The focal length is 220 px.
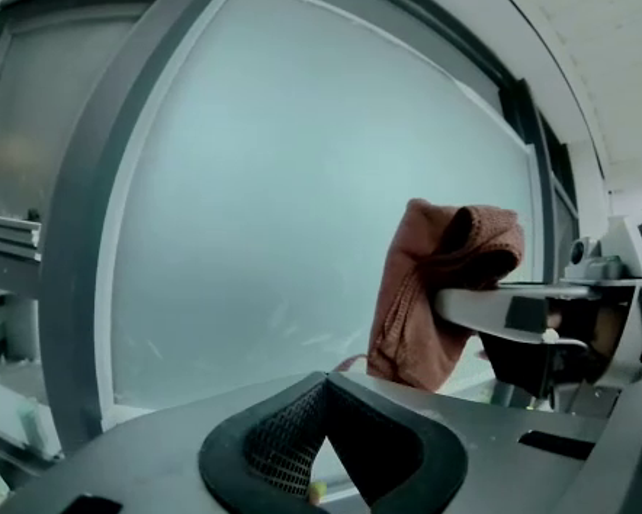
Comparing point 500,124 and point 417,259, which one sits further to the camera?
point 500,124

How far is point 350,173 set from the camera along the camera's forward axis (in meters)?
0.506

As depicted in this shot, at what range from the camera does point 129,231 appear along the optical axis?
1.106 feet

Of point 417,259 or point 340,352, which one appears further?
point 340,352

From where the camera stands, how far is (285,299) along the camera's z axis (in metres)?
0.437

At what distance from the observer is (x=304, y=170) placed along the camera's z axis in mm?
465

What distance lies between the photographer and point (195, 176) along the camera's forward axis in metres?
0.385

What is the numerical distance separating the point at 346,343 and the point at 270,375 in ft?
0.600

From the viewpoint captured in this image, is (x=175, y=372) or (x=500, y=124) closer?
(x=175, y=372)

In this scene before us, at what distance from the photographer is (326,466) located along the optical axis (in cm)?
49.6

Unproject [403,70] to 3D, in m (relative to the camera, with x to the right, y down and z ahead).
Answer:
(0.280, -0.641, 0.600)

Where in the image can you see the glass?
[286, 217]

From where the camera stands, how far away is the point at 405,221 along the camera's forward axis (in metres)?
0.155

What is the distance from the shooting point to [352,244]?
49.8 cm

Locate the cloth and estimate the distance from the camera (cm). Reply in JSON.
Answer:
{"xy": [432, 288], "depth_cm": 14.1}

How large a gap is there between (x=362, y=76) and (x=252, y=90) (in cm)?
33.2

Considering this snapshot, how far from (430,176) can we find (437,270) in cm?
58.9

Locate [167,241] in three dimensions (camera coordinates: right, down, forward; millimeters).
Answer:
(-288, -31, 364)

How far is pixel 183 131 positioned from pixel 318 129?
11.77 inches
